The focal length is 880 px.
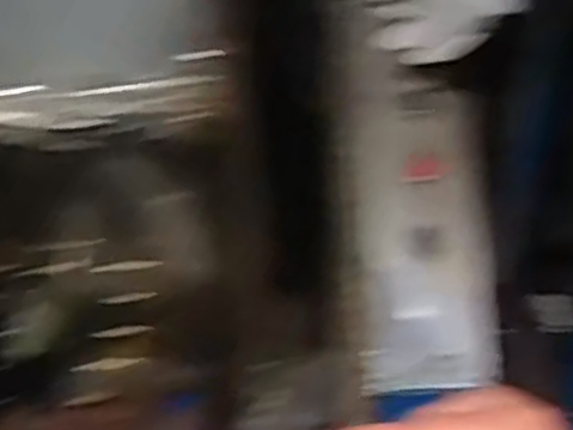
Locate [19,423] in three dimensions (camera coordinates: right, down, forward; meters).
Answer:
(-0.291, 0.227, 0.942)

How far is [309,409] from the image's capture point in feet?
4.081

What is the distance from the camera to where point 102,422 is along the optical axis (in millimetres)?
949

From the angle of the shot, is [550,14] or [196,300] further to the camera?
[196,300]

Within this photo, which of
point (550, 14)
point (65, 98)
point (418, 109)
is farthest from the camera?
point (418, 109)

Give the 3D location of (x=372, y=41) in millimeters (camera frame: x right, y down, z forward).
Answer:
(101, -204, 1051)

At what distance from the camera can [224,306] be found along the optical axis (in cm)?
132.3

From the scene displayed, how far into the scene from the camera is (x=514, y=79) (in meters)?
1.110

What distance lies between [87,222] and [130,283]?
0.381 ft

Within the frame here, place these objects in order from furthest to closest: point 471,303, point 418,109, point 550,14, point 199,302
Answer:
point 199,302 → point 418,109 → point 471,303 → point 550,14

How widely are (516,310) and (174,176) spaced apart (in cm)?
55.9

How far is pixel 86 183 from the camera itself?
867 mm

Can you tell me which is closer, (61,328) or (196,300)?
(61,328)

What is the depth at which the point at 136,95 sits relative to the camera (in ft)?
2.399

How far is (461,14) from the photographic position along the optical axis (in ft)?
3.130

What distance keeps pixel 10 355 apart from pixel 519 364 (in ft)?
2.231

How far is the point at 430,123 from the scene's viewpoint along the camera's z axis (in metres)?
1.200

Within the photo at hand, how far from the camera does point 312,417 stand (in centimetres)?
124.2

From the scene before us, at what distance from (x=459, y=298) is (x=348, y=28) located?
1.243 feet

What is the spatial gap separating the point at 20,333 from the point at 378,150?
56.5cm

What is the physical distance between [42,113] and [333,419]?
0.696 meters

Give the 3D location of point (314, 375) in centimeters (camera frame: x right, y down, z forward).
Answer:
(3.9, 23.0, 125.8)
